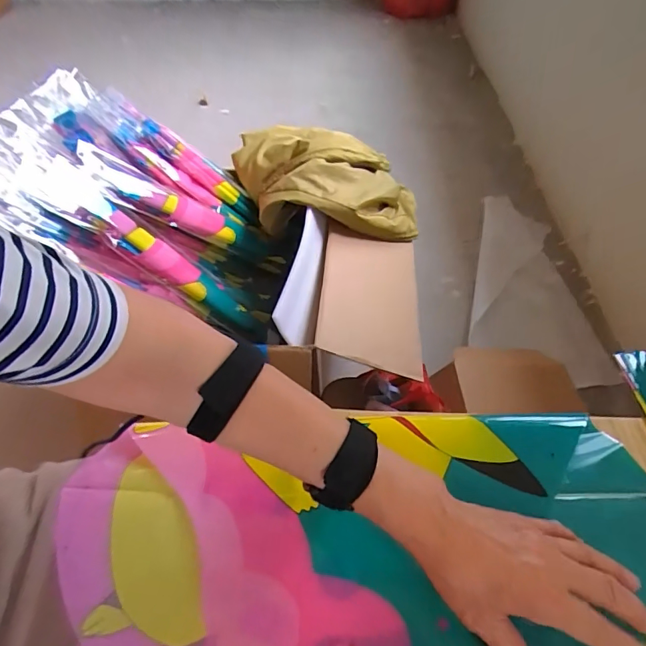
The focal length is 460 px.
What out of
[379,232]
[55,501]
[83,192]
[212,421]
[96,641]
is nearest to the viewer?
[212,421]

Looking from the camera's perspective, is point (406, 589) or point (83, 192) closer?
point (406, 589)

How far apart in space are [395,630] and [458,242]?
46.93 inches

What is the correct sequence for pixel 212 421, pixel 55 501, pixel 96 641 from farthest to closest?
pixel 55 501
pixel 96 641
pixel 212 421

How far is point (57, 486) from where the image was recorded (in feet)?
1.322

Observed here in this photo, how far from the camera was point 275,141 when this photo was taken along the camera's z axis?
1044 millimetres

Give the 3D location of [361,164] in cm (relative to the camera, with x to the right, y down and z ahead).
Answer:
(8.0, -33.3, 97.1)

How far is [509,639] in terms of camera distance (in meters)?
0.311

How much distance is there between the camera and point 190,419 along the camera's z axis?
308 millimetres

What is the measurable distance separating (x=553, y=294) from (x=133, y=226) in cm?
109.3

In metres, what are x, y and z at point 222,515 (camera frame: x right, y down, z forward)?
(-0.087, 0.166, 0.398)

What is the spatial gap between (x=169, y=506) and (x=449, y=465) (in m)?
0.250

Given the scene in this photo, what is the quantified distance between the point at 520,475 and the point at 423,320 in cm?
94.5

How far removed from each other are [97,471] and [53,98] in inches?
29.11

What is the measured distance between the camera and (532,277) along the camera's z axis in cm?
132.8

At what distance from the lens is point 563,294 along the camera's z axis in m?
1.278

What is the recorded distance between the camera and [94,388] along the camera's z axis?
27.3cm

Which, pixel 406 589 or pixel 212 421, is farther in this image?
pixel 406 589

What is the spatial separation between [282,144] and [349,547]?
0.883 m

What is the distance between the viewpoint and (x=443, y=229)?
140.7 cm

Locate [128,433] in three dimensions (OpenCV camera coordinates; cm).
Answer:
(-18.1, 10.3, 43.0)

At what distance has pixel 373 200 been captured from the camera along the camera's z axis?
3.008 ft

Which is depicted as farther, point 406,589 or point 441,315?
point 441,315
